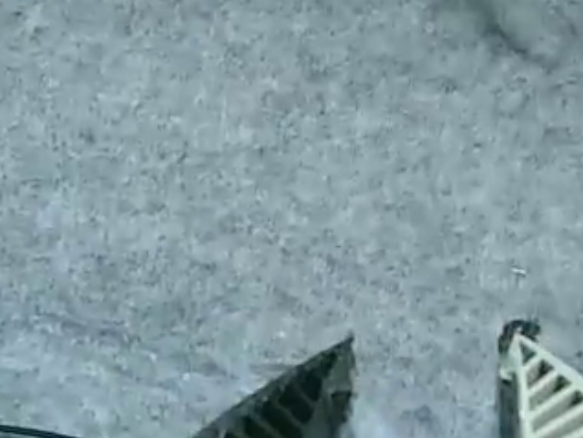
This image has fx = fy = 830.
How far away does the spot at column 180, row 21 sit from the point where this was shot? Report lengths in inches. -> Maybe 9.1 in.
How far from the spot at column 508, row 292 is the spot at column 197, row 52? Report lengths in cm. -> Approximately 10.4 cm.
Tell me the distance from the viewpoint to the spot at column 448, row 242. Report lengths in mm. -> About 191 mm.
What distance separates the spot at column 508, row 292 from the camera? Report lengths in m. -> That's 0.184 m.
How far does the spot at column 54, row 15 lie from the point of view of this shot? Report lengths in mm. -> Somewhere near 237 mm.
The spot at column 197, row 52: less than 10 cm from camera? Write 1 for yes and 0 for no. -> 0
